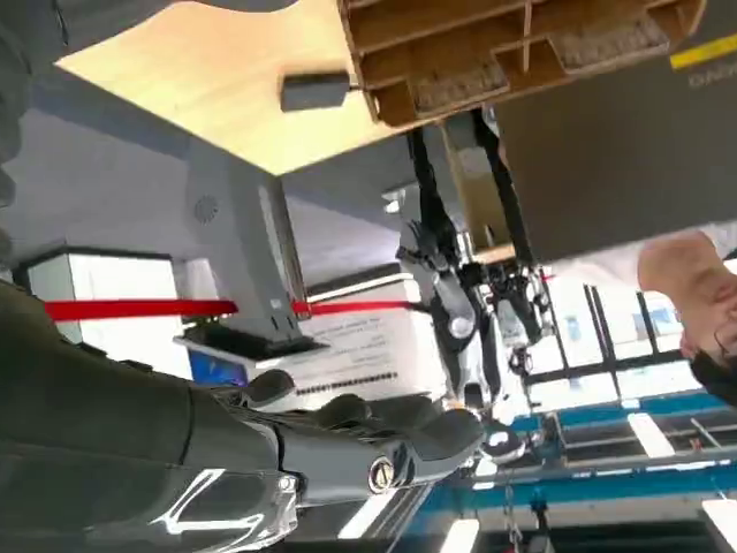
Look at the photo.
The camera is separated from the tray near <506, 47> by 0.29 m.
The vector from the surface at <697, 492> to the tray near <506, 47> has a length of 4.75 m.
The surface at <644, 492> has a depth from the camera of 3.94 m.
